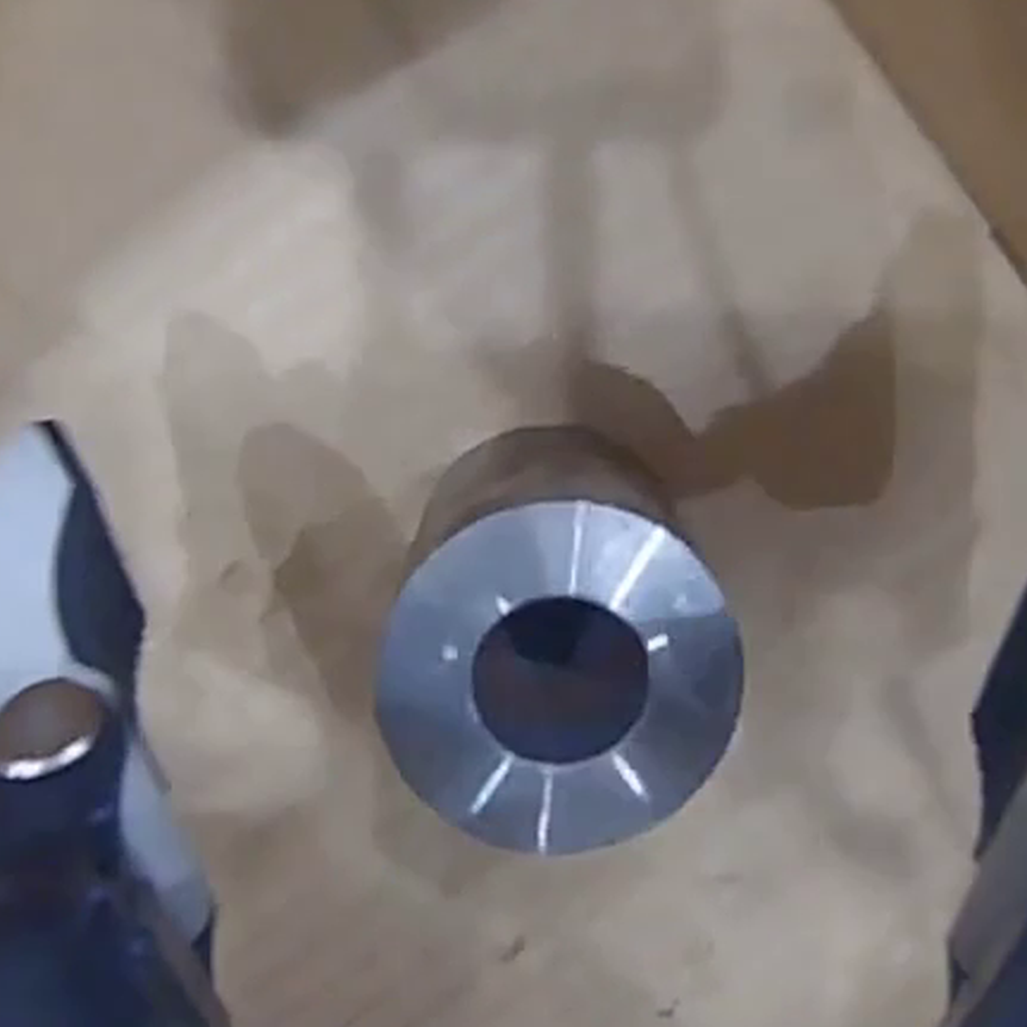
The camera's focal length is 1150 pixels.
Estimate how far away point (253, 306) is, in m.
0.162
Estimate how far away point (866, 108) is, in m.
0.164
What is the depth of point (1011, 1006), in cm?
6.5
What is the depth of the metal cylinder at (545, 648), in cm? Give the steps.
Actual size ≈ 3.7 cm
Edge pixels: (390, 746), (697, 554)
Size in the image = √((697 - 390)² + (746 - 554)²) = 362 px
Depth = focal length · actual size / size in the image = 1150 · 3.7 / 362 = 11.8 cm
